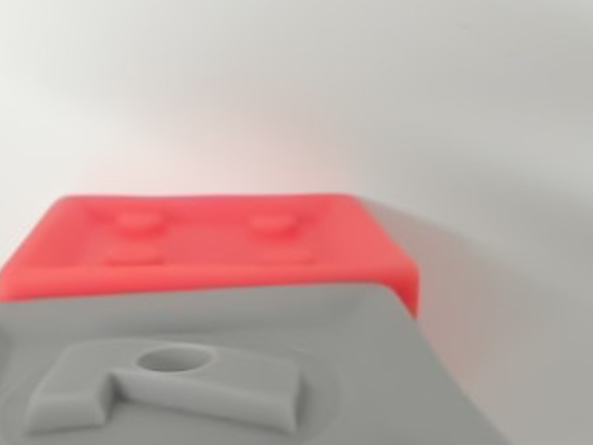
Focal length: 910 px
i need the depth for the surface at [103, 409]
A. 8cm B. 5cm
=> A
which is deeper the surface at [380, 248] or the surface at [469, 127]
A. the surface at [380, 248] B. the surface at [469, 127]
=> B
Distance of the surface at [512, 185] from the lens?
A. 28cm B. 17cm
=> B
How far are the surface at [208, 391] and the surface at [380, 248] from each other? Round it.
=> 5cm
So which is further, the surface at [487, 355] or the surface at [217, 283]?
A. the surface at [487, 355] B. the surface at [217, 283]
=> A
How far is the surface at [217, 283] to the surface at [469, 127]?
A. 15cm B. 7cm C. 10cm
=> B
